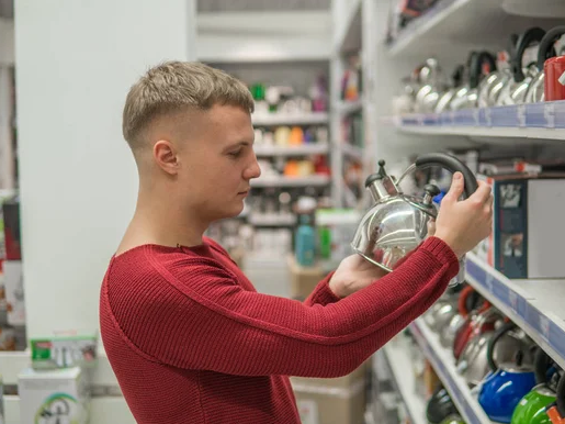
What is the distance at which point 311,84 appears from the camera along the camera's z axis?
992cm

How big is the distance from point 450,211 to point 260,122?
26.6ft

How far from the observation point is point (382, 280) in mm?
1418

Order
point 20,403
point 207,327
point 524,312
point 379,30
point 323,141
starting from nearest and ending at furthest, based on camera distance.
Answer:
1. point 207,327
2. point 524,312
3. point 20,403
4. point 379,30
5. point 323,141

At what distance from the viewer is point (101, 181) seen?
264 cm

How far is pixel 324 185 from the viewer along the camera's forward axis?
9883 millimetres

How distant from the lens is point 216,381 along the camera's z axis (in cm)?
150

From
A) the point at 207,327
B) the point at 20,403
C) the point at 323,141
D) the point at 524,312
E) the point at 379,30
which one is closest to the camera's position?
the point at 207,327

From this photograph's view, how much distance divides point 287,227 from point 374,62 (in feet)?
18.9

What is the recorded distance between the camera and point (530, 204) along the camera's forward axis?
2.04 meters

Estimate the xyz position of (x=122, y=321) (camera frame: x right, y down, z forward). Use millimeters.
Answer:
(-281, 192, 1467)

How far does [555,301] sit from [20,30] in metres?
1.78

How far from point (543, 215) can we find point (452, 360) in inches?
29.3

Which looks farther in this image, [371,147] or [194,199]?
[371,147]

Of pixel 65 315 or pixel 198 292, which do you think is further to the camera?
pixel 65 315

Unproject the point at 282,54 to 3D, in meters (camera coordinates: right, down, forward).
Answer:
(0.00, -1.76, 9.30)

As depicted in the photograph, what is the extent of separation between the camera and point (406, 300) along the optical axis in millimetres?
1390

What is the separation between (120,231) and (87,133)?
0.33m

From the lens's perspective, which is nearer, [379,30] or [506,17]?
[506,17]

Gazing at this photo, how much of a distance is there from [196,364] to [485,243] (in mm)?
1078

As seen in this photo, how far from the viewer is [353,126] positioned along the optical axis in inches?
270

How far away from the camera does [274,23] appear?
369 inches

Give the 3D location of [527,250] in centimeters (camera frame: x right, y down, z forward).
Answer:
(61, 10, 206)
